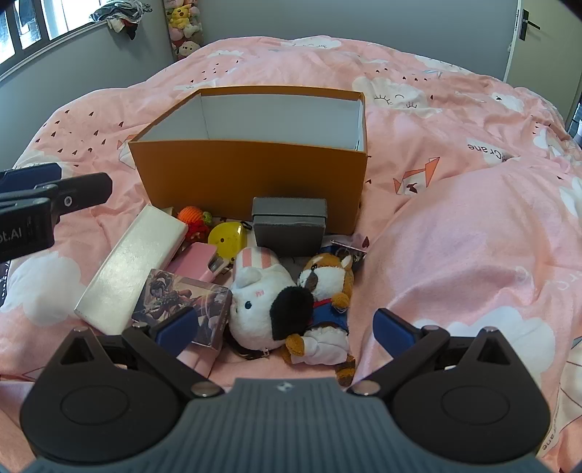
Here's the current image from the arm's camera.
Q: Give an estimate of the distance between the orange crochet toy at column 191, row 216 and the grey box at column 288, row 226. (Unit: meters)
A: Around 0.143 m.
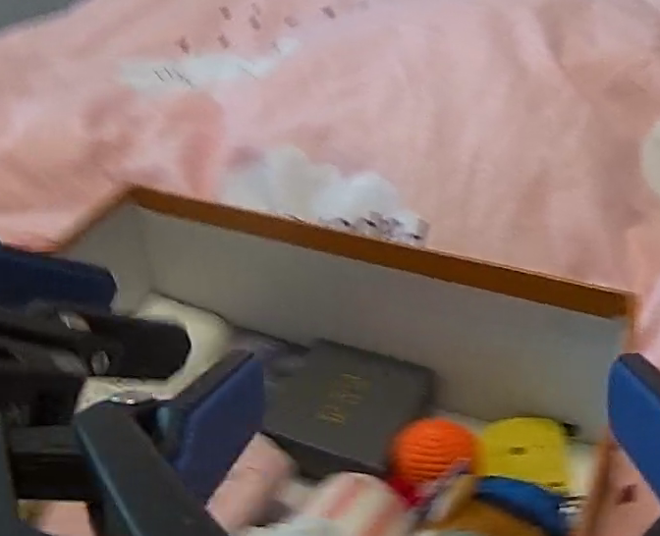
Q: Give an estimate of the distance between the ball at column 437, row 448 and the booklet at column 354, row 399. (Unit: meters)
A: Around 0.061 m.
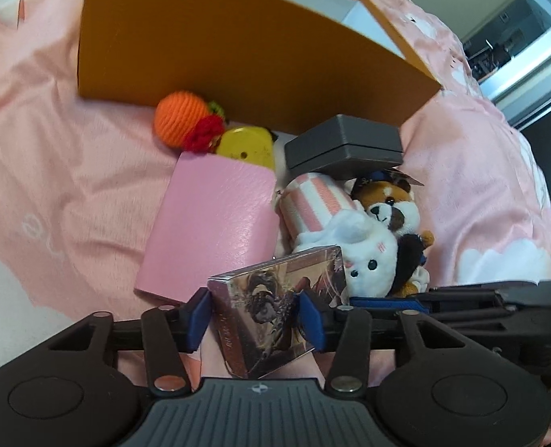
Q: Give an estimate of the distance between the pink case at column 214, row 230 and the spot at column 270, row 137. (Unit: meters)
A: Around 0.099 m.
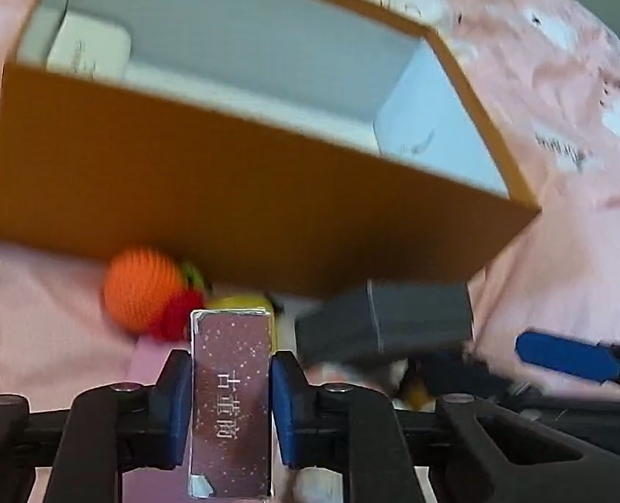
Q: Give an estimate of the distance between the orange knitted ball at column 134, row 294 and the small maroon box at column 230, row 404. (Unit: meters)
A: Around 0.134 m.
